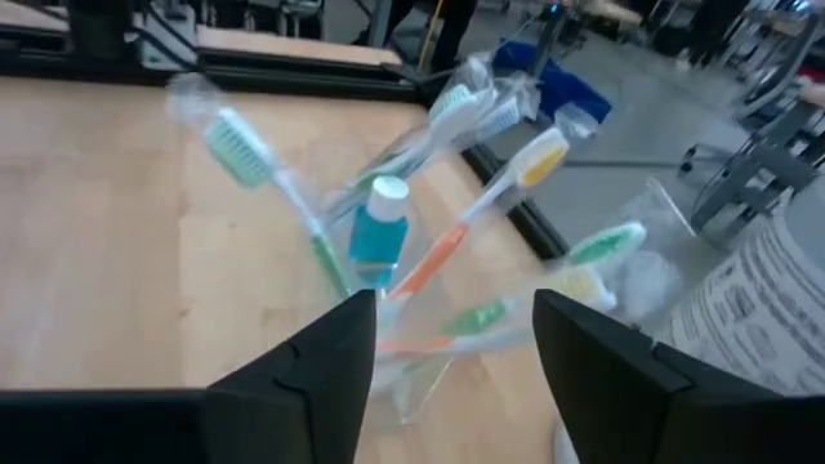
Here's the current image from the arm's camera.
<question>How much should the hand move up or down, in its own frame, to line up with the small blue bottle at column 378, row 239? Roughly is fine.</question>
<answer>down 4 cm</answer>
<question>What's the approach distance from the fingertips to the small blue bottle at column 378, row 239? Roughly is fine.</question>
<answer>15 cm</answer>
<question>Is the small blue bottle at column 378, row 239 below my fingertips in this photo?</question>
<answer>no</answer>
